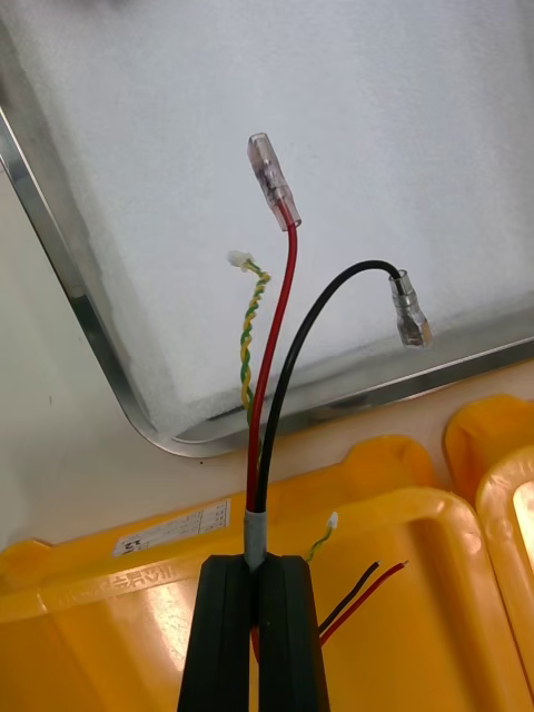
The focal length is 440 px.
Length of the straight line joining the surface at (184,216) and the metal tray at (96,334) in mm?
about 74 millimeters
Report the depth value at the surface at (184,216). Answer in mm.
about 221 millimeters
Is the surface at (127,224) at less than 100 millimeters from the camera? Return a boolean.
false
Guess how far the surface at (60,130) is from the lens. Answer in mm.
about 215 millimeters
